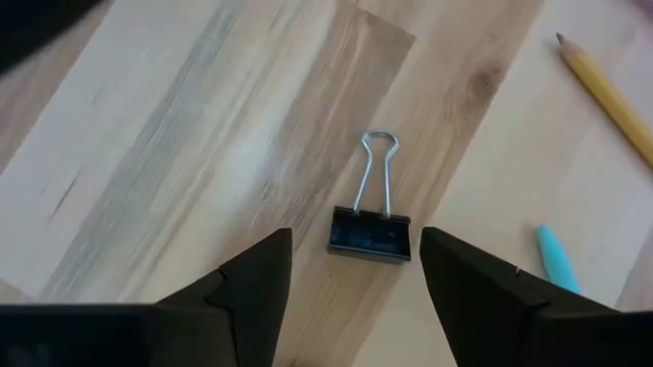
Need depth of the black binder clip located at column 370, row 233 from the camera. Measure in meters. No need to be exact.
Estimated at 0.14 meters.
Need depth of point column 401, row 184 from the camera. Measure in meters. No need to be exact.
Estimated at 0.15 meters.
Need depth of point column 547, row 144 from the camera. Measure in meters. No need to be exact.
Estimated at 0.15 meters.
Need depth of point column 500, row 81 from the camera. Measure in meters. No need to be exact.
Estimated at 0.15 meters.
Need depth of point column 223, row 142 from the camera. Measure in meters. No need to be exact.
Estimated at 0.15 meters.
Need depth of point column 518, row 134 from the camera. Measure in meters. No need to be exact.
Estimated at 0.15 meters.
